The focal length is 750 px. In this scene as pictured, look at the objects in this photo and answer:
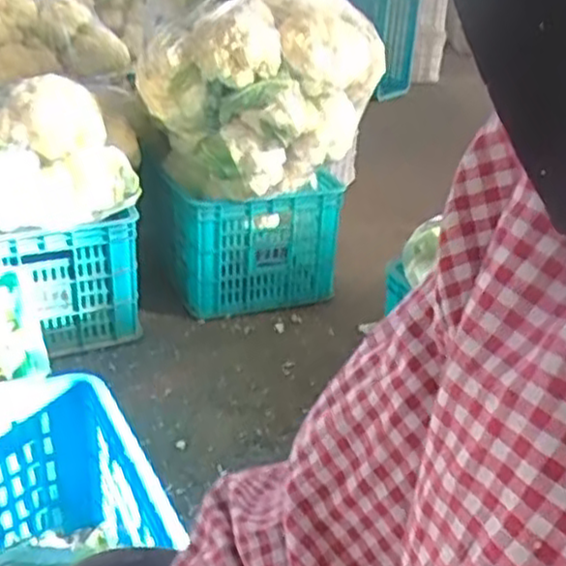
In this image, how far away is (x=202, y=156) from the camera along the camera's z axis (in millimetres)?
1375

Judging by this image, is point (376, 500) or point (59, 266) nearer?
point (376, 500)

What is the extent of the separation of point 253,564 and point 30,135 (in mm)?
1052

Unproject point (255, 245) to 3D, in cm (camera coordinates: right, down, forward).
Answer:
(-5.5, -7.6, 151.1)

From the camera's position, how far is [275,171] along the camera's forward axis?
4.508ft

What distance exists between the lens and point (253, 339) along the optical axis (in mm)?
1519

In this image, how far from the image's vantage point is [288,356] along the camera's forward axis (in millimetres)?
1482

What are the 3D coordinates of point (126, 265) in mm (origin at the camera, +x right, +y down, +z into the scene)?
(-291, -32, 1383)

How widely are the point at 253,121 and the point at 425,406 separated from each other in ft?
3.54

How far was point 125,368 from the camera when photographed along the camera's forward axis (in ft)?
4.63

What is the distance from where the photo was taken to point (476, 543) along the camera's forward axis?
0.607 ft

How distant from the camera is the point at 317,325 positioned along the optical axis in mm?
1595

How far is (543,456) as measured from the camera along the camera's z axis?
0.18 m

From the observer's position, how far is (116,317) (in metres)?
1.43

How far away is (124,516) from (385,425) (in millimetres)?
774

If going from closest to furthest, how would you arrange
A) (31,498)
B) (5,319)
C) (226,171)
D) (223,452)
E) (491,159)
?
(491,159)
(31,498)
(5,319)
(223,452)
(226,171)

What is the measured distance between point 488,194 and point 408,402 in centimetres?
7.4

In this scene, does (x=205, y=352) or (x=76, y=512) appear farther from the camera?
(x=205, y=352)

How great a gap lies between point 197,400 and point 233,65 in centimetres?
58.0

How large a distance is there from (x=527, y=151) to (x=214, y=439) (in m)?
1.12

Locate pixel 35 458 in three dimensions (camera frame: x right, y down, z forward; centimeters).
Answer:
(-30.8, 21.7, 93.0)

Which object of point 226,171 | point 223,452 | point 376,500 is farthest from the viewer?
point 226,171
